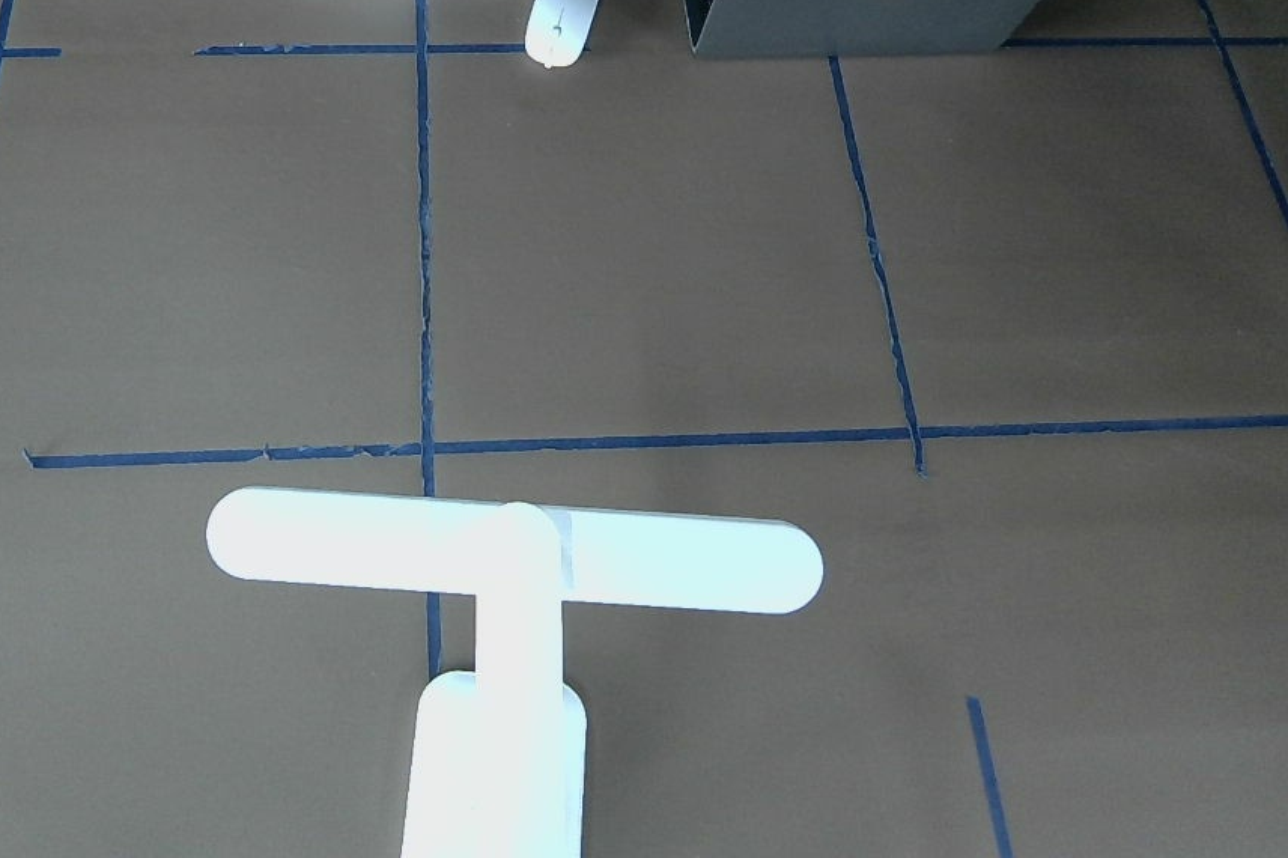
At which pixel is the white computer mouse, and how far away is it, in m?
(561, 14), 0.992 m
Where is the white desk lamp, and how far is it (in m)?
(497, 756), 0.423 m
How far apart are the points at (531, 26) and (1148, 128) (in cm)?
60.5
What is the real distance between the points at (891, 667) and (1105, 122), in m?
0.587
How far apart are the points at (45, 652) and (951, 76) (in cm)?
94.5
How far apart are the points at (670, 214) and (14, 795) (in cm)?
68.3
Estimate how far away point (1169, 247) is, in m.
0.947
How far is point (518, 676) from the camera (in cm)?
43.6
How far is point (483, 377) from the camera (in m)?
0.860
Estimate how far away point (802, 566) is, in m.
0.464
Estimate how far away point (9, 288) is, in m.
0.877
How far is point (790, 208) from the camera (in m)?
0.944
